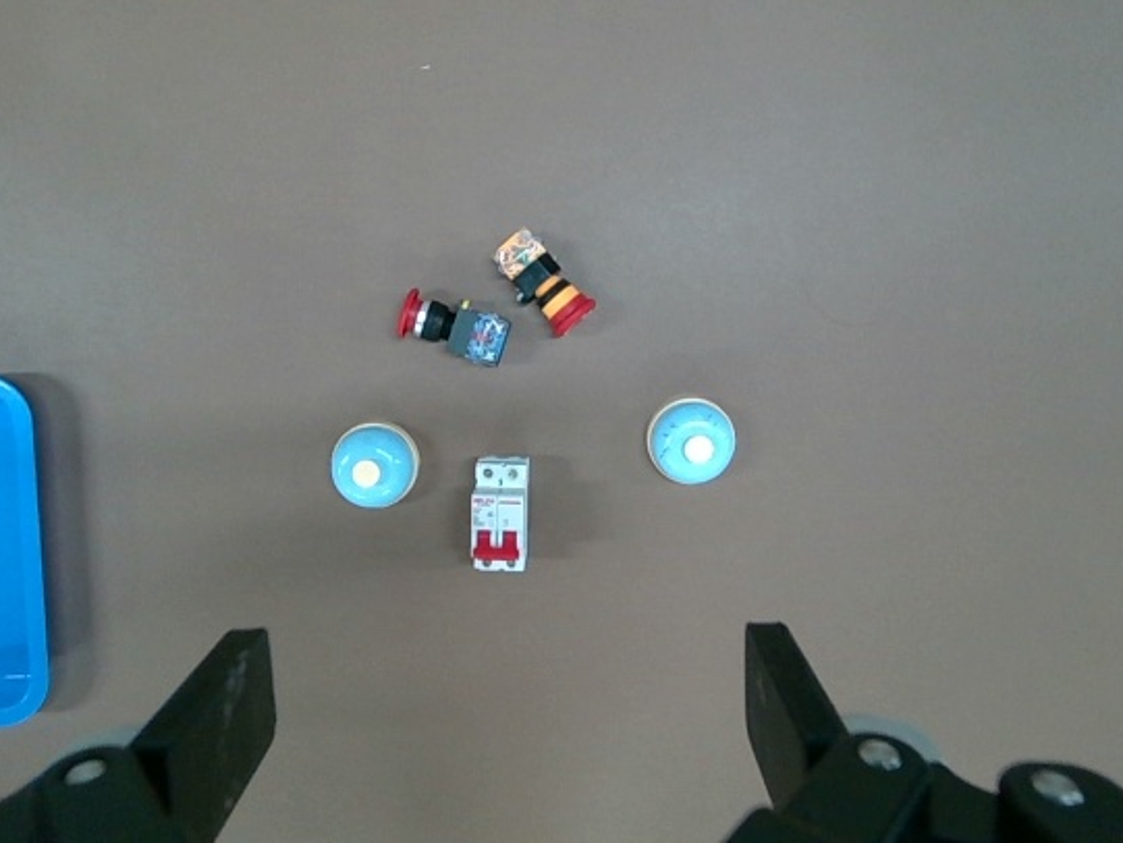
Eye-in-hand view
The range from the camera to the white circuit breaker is 0.541 m.
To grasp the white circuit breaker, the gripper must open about 0.036 m.
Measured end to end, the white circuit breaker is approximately 0.077 m.
